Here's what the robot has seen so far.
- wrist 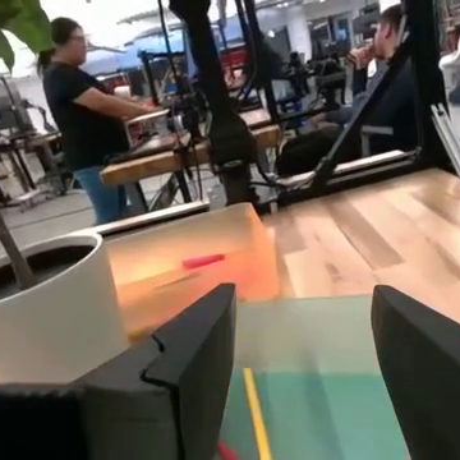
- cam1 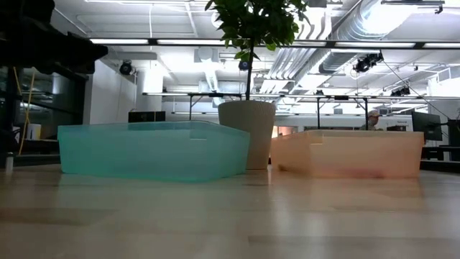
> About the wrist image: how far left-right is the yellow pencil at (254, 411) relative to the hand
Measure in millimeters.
left: 25 mm
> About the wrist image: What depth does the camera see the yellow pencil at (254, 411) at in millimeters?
318 mm
